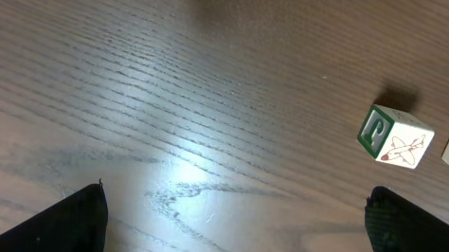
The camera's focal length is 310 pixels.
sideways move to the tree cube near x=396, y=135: right: 10 cm
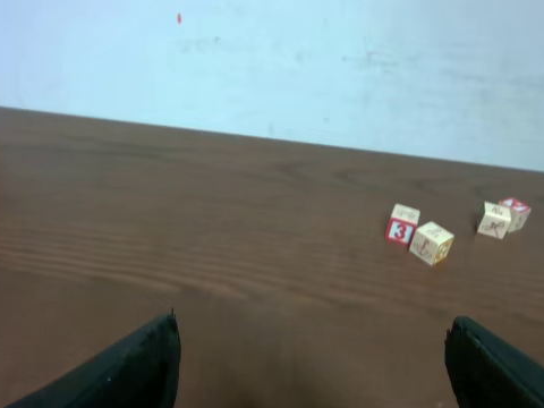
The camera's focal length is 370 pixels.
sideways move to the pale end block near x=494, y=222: right: 21 cm
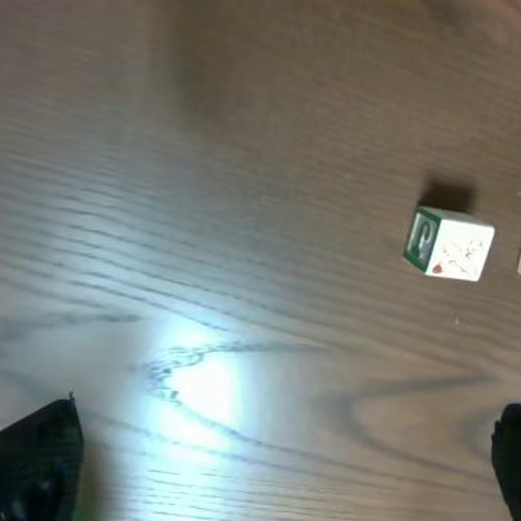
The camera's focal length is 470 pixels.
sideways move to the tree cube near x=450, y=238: right: 8 cm
